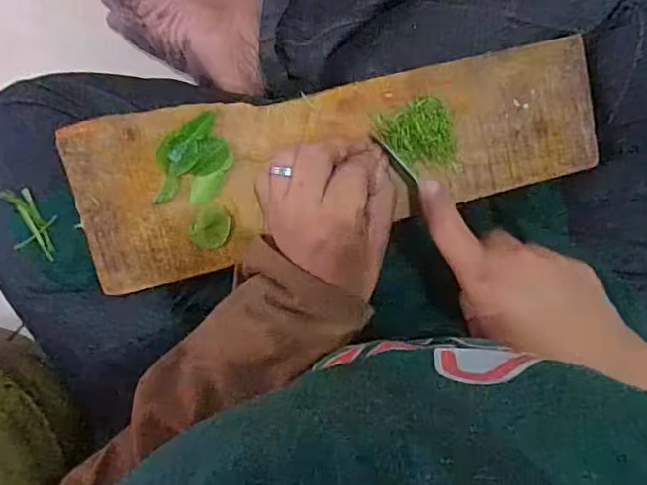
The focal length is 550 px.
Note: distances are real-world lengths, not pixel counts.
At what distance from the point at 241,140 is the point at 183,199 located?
5.3 cm

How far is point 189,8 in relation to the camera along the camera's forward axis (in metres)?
0.450

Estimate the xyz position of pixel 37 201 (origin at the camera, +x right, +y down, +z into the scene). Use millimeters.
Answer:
(-192, -28, 367)

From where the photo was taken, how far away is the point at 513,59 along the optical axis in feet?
1.142

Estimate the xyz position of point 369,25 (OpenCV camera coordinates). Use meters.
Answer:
(0.034, -0.160, 0.406)

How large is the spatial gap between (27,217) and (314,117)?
0.204 meters

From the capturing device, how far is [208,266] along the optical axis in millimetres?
361

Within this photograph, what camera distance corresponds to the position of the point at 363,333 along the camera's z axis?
332 millimetres

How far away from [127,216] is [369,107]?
17.2 centimetres

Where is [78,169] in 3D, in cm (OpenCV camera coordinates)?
(-15.8, -4.7, 35.4)

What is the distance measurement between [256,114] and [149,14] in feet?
0.631

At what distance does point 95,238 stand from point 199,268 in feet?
0.232

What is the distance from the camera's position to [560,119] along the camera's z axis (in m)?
0.353

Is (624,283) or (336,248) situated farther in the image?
(624,283)

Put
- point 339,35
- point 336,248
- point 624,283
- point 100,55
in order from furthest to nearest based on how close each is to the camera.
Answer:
point 100,55, point 339,35, point 624,283, point 336,248

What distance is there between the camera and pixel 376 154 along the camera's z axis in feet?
1.103

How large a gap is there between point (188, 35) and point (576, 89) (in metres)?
0.304

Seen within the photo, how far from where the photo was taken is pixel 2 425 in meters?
0.403

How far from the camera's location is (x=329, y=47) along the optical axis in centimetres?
41.1

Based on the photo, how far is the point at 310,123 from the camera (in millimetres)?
351

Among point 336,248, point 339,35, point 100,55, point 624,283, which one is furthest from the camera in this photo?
point 100,55

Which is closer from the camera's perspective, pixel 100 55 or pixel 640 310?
pixel 640 310

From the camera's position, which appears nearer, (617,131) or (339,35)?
(617,131)
